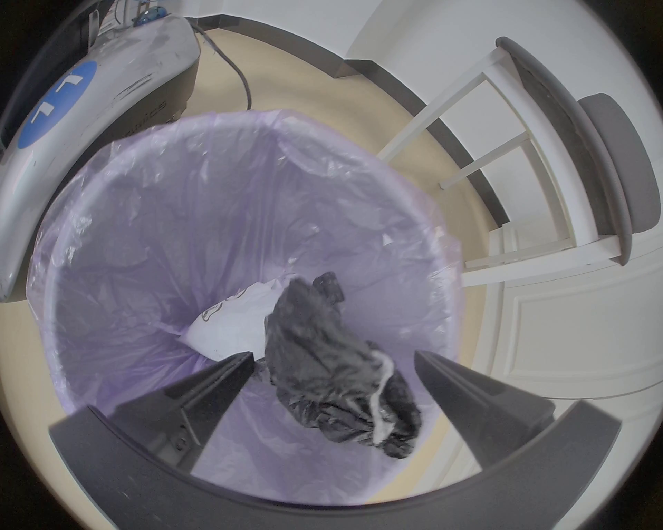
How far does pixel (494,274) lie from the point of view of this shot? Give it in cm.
Roughly 22.4 centimeters from the viewpoint.
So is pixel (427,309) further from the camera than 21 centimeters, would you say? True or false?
false
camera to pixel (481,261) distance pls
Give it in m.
The depth is 0.516 meters.
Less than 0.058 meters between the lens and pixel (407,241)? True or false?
false
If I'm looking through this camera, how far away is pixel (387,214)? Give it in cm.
I'd say 11.4 centimeters.
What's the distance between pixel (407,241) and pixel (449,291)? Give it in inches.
They're about 1.8 inches apart.
